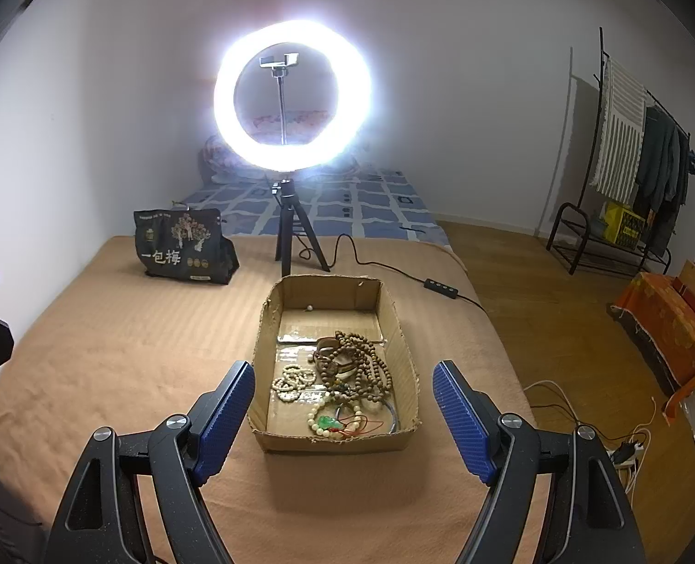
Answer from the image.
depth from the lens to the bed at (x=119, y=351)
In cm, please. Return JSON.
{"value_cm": 34.0}
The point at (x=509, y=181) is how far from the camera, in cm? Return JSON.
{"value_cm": 159.8}
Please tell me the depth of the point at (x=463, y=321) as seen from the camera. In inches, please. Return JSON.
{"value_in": 18.4}
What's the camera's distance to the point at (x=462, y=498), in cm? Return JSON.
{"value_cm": 21.8}
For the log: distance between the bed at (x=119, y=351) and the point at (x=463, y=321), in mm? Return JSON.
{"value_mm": 591}
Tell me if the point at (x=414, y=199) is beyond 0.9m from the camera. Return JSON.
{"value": true}
